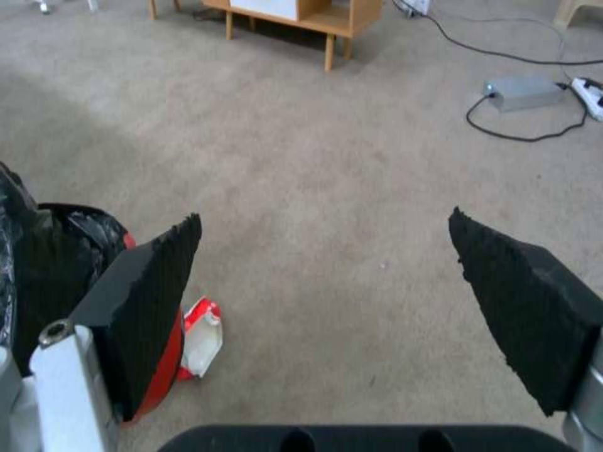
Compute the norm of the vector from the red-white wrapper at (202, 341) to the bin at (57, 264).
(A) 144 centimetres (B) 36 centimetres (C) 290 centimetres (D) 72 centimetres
B
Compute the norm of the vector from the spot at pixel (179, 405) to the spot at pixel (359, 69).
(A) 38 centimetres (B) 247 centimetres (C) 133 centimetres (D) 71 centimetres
C
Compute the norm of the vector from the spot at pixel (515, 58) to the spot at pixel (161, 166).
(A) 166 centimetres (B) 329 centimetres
A
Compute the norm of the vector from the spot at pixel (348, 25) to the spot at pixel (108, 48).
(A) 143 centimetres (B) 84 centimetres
A
